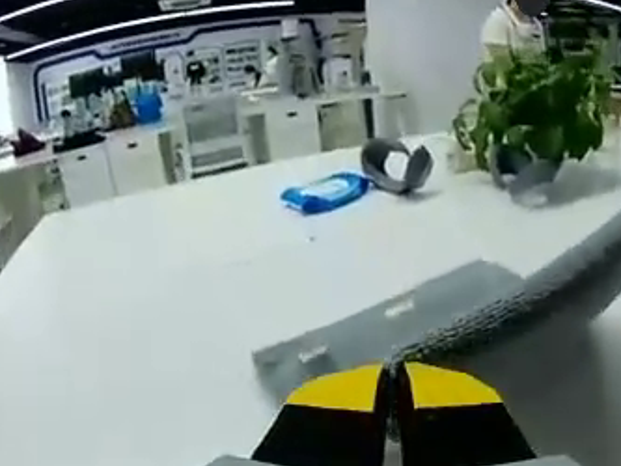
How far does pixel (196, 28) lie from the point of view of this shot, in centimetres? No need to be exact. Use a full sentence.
Pixel (196, 28) lies at roughly 552 centimetres from the camera.
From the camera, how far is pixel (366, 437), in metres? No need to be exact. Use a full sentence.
Seen from the camera, pixel (366, 437) lies at a depth of 0.08 metres.
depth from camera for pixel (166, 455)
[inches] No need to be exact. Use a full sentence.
In camera coordinates, pixel (166, 455) has a depth of 12 inches.
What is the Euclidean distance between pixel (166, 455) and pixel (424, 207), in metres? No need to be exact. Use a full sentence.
The straight-line distance between pixel (166, 455) and pixel (424, 207) is 0.61 metres.
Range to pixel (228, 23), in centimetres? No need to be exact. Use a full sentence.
In camera coordinates, pixel (228, 23) has a depth of 559 centimetres.
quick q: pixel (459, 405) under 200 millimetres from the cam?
yes
